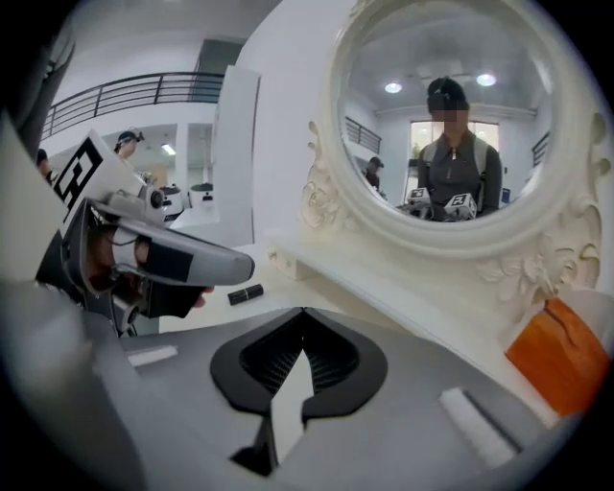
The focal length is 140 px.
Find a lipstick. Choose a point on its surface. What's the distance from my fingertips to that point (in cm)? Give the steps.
Where the fingertips would meet: at (297, 309), depth: about 10.7 cm
Lipstick: at (247, 295), depth: about 27.5 cm
Forward = object depth - fingertip depth = 27.5 - 10.7 = 16.8 cm
Right of the fingertips: about -11.4 cm
Down from the fingertips: about 5.9 cm
Distance = sqrt(forward^2 + right^2 + down^2) = sqrt(16.8^2 + (-11.4)^2 + 5.9^2) = 21.1 cm
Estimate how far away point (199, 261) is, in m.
0.083
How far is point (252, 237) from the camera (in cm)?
113.4
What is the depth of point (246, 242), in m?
1.115
